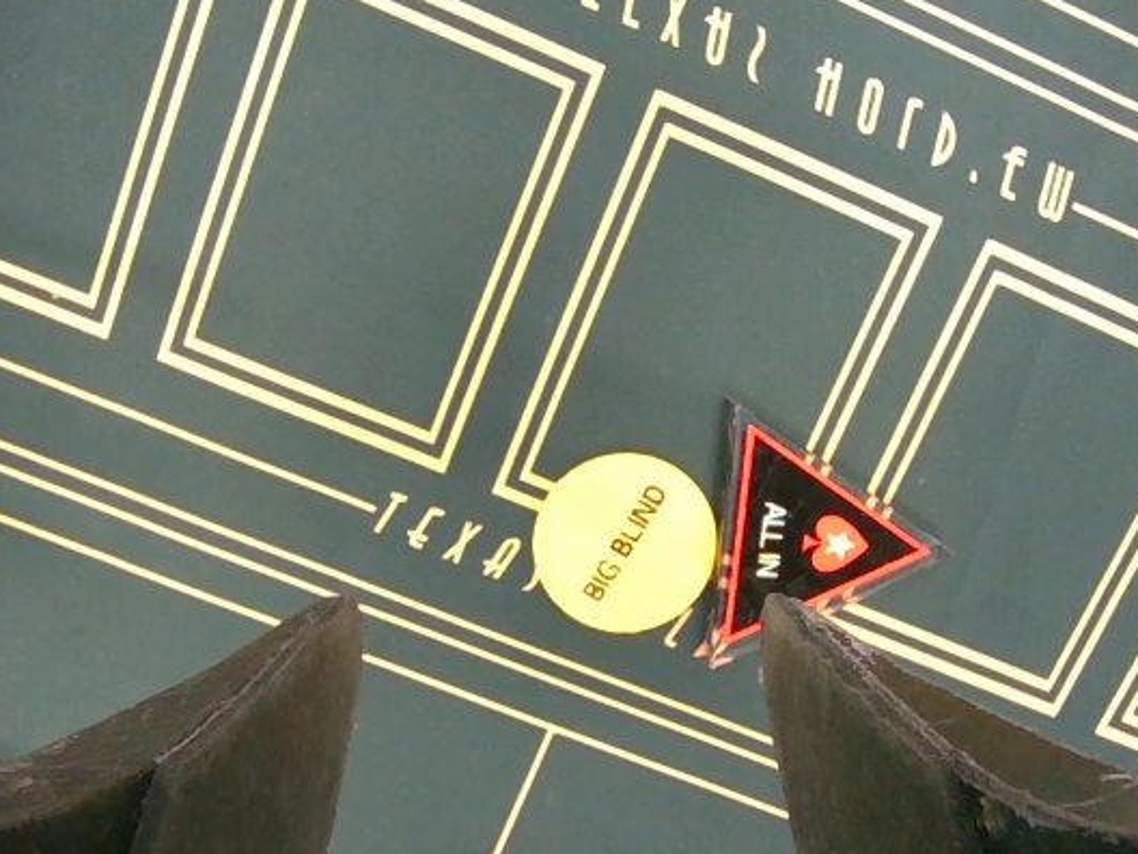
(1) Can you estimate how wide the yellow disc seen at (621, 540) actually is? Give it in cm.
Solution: Approximately 4.8 cm.
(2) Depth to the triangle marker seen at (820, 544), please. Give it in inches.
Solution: Maybe 9.6 in.
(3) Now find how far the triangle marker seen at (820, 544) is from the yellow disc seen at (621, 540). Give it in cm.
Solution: Estimated: 5.1 cm.
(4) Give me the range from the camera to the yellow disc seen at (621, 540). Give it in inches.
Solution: That's 9.7 in.
